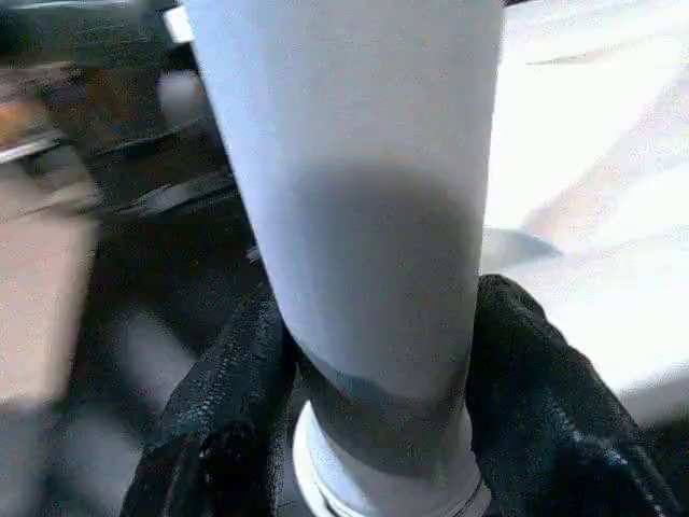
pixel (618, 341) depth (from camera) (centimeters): 17.3
